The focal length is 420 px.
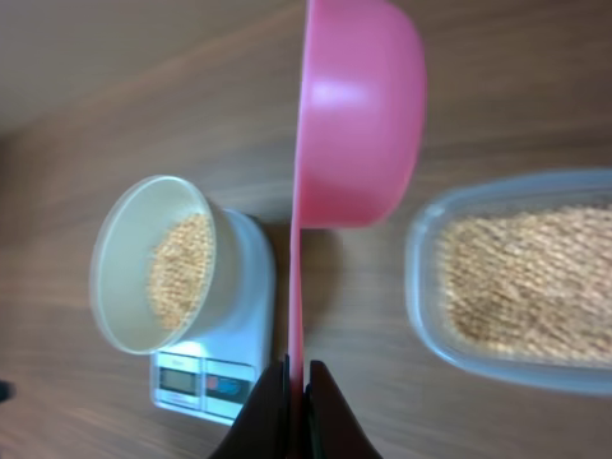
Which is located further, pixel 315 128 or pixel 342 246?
pixel 342 246

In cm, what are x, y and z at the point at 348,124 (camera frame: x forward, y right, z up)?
(10.8, 1.1, 2.7)

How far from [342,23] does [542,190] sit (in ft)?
0.63

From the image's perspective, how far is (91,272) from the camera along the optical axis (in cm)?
61.3

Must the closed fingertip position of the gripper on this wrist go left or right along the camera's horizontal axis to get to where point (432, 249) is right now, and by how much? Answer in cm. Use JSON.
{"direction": "right", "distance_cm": 8.9}

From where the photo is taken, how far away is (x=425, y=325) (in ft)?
0.88

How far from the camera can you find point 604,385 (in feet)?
0.70

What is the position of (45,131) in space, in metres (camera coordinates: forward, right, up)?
(0.815, -0.525, 0.196)

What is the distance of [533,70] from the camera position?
33.4 cm

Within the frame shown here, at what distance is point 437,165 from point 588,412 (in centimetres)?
20.9

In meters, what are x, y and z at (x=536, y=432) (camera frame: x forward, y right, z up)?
(0.282, 0.156, -0.138)

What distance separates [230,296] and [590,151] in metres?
0.31

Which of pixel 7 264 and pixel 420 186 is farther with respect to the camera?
pixel 7 264

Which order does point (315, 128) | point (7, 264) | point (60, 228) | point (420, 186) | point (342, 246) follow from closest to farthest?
point (315, 128) < point (420, 186) < point (342, 246) < point (60, 228) < point (7, 264)

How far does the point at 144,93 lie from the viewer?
0.64m

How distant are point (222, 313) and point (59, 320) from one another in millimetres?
407

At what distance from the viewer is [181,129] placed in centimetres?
56.9

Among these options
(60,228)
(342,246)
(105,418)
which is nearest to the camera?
(342,246)

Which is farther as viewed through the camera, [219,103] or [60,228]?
[60,228]

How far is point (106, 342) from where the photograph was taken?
557mm

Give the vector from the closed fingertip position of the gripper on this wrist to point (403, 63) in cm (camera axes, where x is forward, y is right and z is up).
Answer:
(1.4, 2.8, 7.8)

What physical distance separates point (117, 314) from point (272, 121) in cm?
26.7

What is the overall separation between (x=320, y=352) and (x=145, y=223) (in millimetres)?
233

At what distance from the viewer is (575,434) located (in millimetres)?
271

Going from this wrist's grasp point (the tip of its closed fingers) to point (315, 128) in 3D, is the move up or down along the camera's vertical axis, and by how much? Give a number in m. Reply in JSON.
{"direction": "up", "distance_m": 0.061}

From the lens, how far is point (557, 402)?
0.28 m

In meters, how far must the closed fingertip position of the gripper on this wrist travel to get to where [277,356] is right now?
0.32
